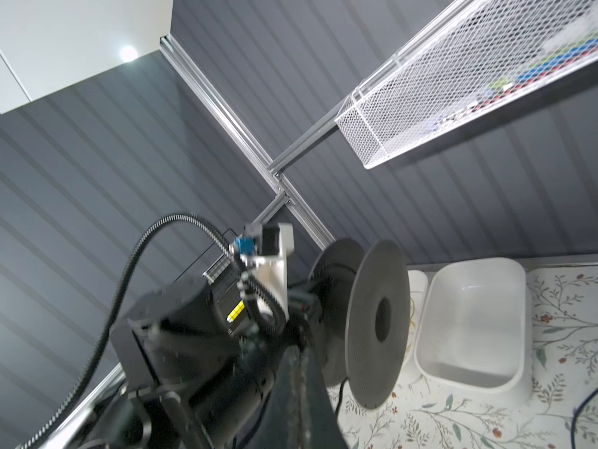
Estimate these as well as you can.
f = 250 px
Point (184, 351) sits 17.4 cm from the camera.
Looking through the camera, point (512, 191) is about 47.0 cm away.
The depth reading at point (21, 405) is 50.3 cm.
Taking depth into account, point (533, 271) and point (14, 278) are 104.2 cm apart.
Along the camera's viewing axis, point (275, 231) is 25.4 cm out.
